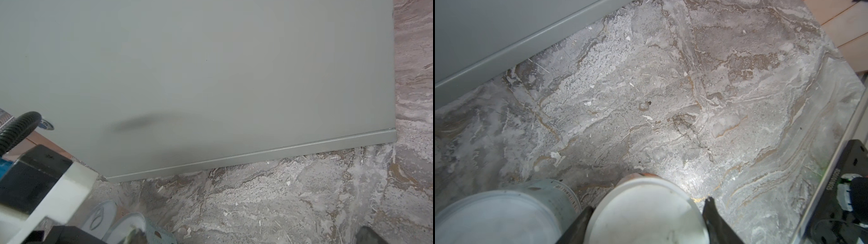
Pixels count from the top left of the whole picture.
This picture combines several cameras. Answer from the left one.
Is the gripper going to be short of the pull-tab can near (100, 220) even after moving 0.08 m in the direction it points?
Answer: yes
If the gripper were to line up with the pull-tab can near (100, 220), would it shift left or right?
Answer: left
